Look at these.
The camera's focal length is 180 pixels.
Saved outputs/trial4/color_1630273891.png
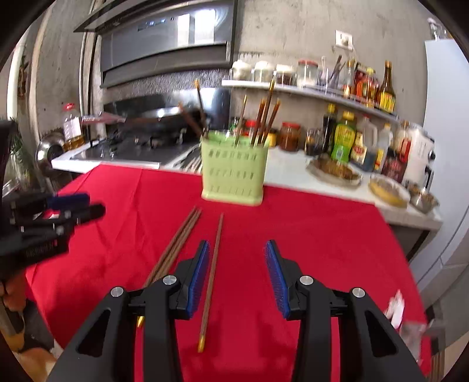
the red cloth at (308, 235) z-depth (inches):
12.8
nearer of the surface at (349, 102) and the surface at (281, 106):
surface at (349, 102)
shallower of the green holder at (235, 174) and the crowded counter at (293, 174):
green holder
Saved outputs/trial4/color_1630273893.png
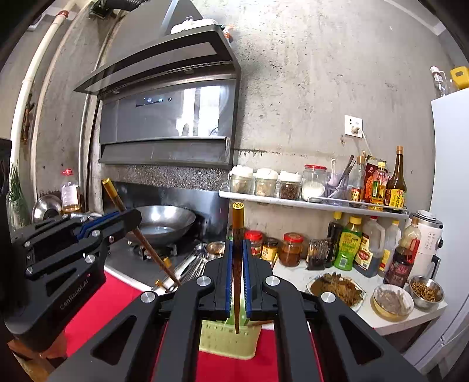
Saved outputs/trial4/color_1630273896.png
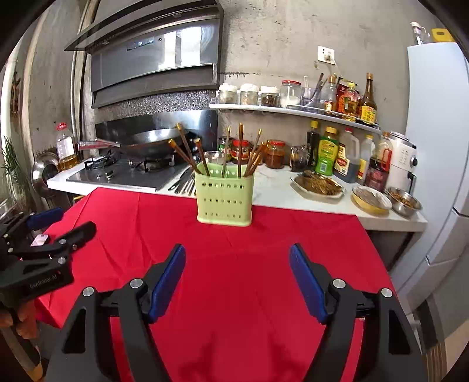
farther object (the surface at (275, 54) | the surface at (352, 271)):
surface at (275, 54)
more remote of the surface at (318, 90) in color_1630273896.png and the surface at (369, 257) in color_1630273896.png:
surface at (318, 90) in color_1630273896.png
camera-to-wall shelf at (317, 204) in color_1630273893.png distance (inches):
23.2
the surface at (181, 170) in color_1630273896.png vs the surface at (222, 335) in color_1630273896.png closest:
surface at (222, 335) in color_1630273896.png
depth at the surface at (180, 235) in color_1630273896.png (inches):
16.3
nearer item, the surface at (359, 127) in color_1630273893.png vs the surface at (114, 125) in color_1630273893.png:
surface at (359, 127) in color_1630273893.png
